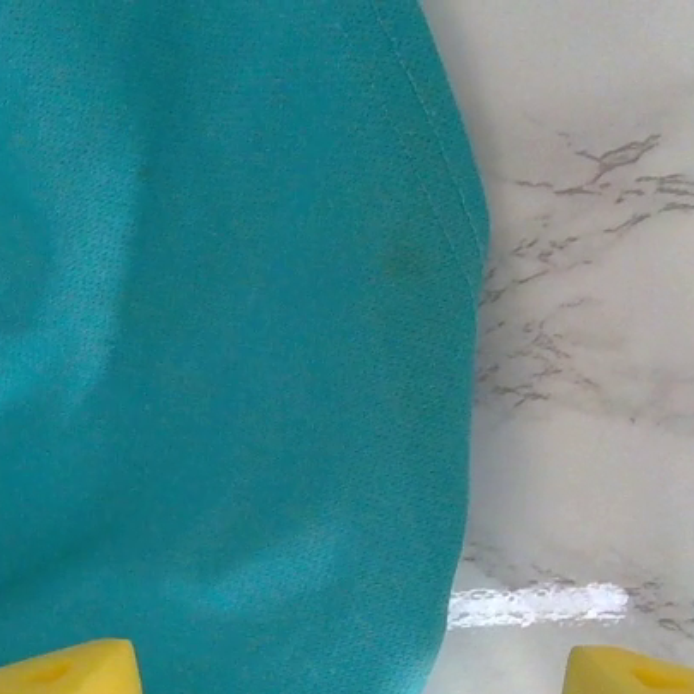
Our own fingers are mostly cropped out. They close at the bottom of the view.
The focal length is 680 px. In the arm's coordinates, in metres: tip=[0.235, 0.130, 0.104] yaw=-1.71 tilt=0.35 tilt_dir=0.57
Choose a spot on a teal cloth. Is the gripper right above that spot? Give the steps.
Teal cloth: pixel (139, 256)
Where the gripper would land: (425, 514)
Offset right in the image ≈ -0.082 m
Offset up in the image ≈ 0.064 m
Image right, in the arm's axes = (cos(yaw), sin(yaw)) = (cos(-1.71), sin(-1.71)) = (-0.139, -0.990)
Image up, in the arm's axes = (-sin(yaw), cos(yaw)) = (0.990, -0.139)
Move = offset right * image right + offset up * image up = -0.082 * (-0.139, -0.990) + 0.064 * (0.990, -0.139) = (0.075, 0.072) m
Target = tip + move = (0.235, 0.130) + (0.075, 0.072) = (0.310, 0.202) m
Distance to move = sqrt(0.075^2 + 0.072^2) = 0.104 m
Lined up (within 0.02 m)? 0.104 >= 0.02, so no
